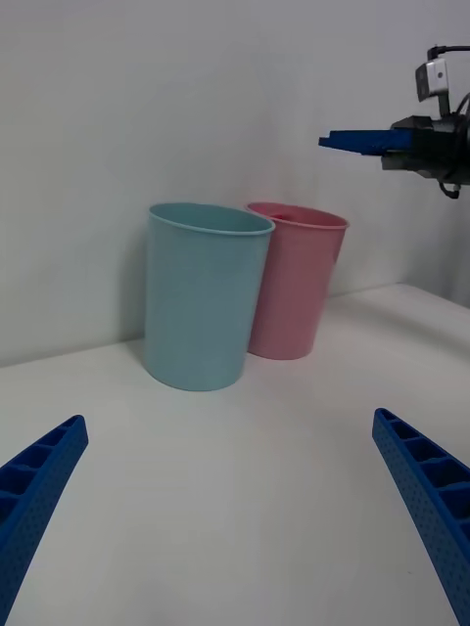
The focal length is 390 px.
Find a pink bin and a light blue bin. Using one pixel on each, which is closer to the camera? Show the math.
Pink bin: pixel (303, 255), depth ≈ 53.1 cm
Light blue bin: pixel (205, 279), depth ≈ 43.5 cm
Comparison: 43.5 < 53.1
Closer to the camera: light blue bin
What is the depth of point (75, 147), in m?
0.469
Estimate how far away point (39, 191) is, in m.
0.465
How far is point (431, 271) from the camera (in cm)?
112.6
